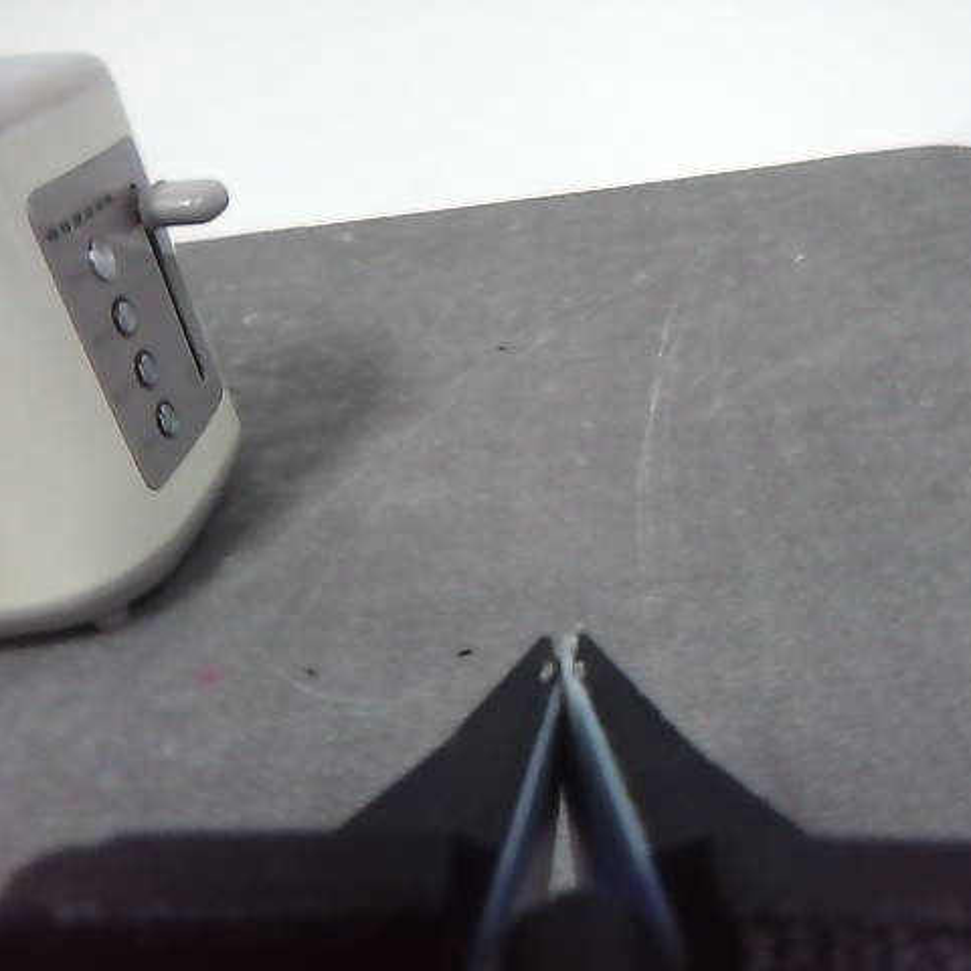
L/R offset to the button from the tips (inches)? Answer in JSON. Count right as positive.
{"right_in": -6.3}
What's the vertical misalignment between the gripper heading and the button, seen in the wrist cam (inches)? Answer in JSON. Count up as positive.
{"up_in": 1.1}
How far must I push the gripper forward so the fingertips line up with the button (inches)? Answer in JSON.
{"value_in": 8.6}
